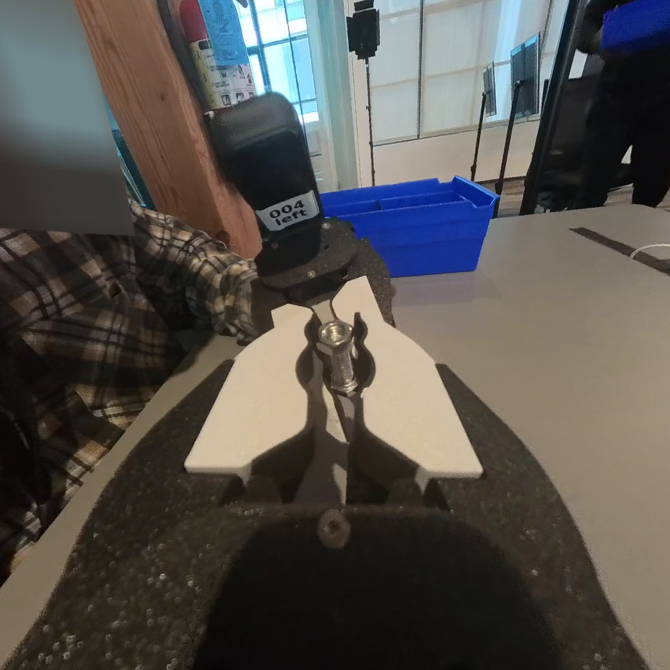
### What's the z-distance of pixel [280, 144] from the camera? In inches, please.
5.3 in

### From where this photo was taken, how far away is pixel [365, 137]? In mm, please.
4198 mm

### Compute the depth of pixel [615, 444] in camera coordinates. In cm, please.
18.7 cm

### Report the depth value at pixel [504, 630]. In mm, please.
39 mm

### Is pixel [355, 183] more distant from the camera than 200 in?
No

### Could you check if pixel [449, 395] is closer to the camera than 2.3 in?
No

